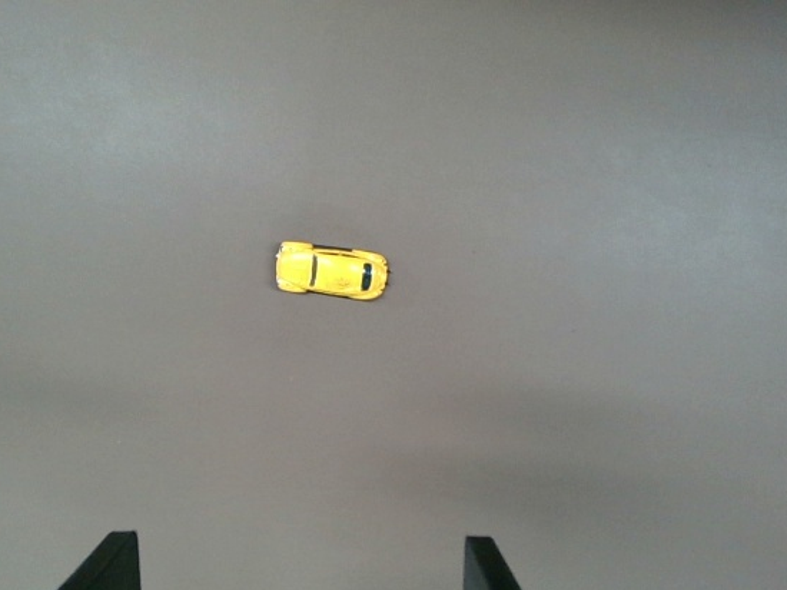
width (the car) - 44 mm.
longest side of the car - 109 mm.
